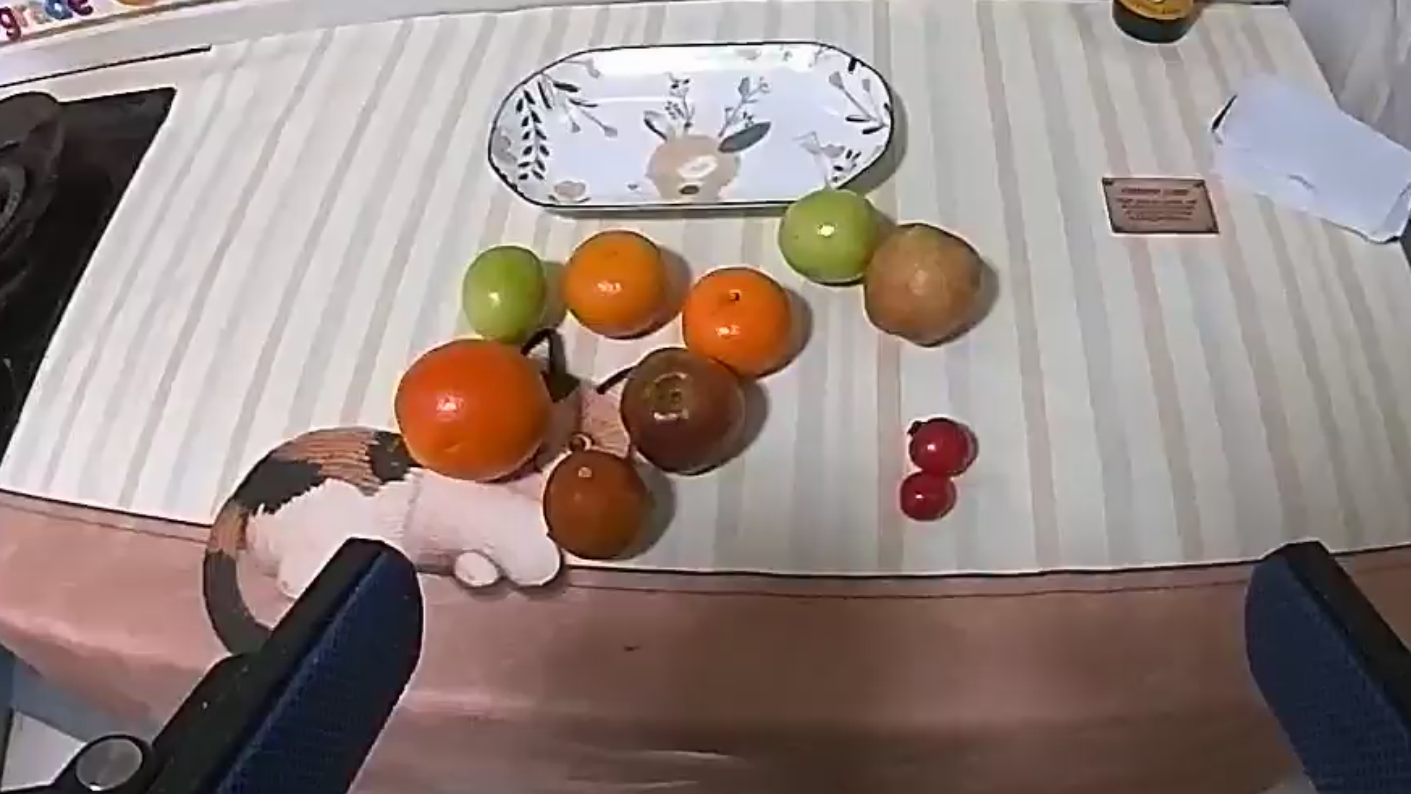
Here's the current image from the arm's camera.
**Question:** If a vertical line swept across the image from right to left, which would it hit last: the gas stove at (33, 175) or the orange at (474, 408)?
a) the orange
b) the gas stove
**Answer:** b) the gas stove

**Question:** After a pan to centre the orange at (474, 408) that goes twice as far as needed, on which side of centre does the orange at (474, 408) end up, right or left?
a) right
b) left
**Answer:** a) right

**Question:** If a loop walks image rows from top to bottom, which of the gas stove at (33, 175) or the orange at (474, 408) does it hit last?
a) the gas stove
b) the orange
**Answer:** b) the orange

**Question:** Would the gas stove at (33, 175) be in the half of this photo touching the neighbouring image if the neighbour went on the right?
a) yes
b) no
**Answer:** b) no

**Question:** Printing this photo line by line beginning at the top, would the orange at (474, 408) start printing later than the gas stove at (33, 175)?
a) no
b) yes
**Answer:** b) yes

